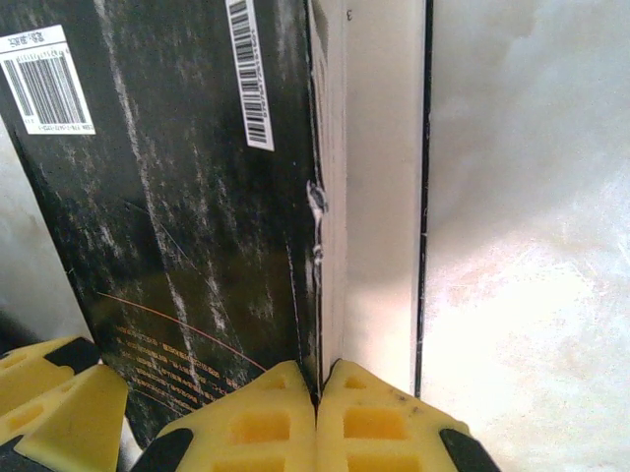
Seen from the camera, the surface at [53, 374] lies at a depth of 166 mm.
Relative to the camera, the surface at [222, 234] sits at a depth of 102 mm.
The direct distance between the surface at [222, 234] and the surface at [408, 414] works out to 62 mm.
